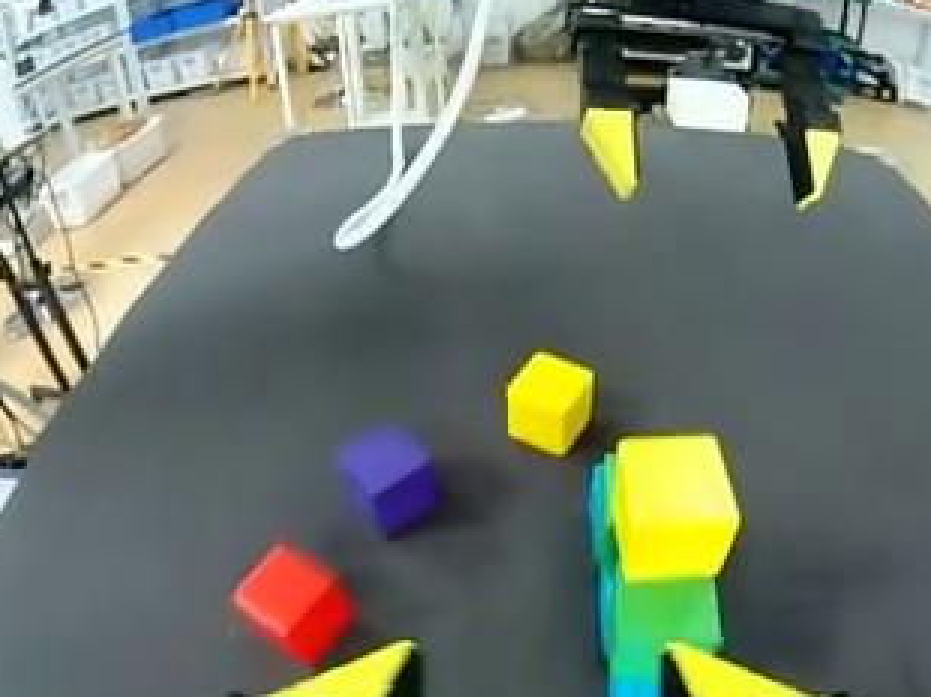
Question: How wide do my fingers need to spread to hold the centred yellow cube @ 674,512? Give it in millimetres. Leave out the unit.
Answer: 34

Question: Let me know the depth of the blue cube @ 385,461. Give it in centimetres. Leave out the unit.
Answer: 25.3

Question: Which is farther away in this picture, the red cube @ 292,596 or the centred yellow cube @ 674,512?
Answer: red cube

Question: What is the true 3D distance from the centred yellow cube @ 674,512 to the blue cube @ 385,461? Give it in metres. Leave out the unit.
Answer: 0.133

